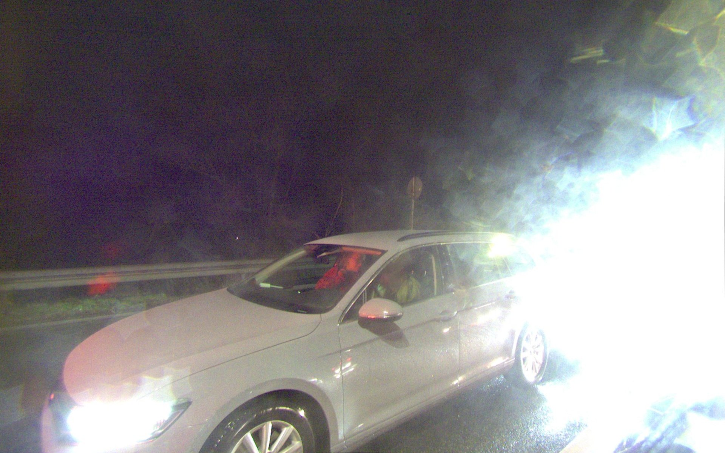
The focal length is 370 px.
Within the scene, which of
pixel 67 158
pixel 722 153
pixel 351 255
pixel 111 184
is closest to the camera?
pixel 351 255

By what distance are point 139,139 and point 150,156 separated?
2.90ft

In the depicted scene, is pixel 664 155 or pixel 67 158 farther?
pixel 664 155

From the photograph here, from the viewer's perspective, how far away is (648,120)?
41858 millimetres

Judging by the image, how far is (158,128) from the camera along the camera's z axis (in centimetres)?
1407

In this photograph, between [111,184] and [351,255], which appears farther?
[111,184]

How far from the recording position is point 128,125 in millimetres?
13284

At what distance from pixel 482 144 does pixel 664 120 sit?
2921 cm

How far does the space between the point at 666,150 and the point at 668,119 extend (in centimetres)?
872

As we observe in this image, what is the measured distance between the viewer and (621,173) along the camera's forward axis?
3622cm

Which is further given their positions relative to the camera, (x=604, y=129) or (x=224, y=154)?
(x=604, y=129)

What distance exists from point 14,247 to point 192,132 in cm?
1449

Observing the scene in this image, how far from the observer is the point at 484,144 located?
26.1m

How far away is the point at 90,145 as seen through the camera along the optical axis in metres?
13.0

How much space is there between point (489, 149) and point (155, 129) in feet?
66.7

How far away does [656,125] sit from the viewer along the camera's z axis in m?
42.0

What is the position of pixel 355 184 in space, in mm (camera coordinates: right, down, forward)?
(-80, -1608, 16539)

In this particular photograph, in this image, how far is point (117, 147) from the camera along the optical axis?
13.7 m

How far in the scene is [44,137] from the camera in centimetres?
2084

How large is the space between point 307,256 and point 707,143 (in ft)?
242

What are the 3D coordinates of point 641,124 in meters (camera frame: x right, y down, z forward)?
(33.09, -10.93, 43.66)

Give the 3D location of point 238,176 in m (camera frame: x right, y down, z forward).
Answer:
(-5.69, -2.12, 17.96)

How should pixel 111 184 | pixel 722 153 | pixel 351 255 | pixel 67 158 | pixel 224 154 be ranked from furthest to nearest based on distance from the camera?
pixel 722 153
pixel 67 158
pixel 224 154
pixel 111 184
pixel 351 255
